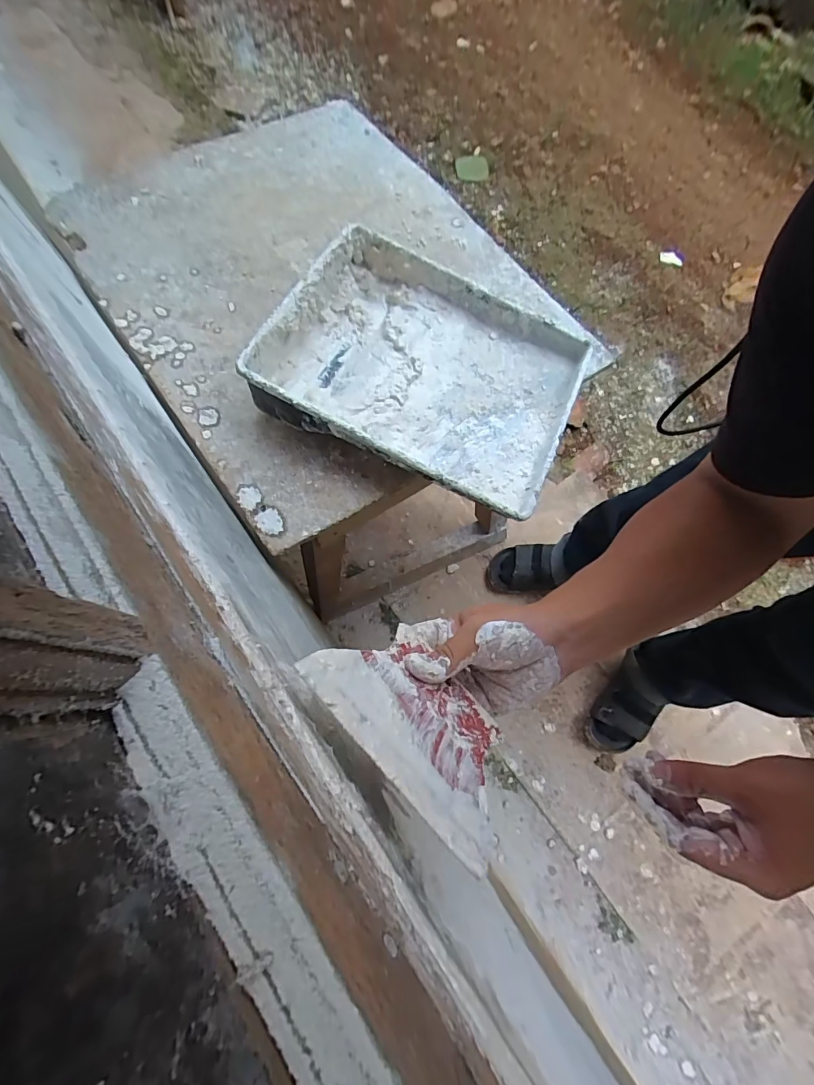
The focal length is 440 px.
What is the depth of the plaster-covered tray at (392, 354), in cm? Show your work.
Edges: (263, 323), (555, 452)
Actual span ≈ 38.0 cm
Span in the image = sqrt((555 - 263)^2 + (452 - 323)^2) = 319 px
Distance from the camera = focal length * actual span / span in the image = 440 * 38.0 / 319 = 52.4 cm
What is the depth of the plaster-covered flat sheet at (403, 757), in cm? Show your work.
Edges: (296, 662), (486, 874)
Actual span ≈ 16.4 cm
Span in the image = sqrt((486 - 296)^2 + (874 - 662)^2) = 285 px
Distance from the camera = focal length * actual span / span in the image = 440 * 16.4 / 285 = 25.3 cm
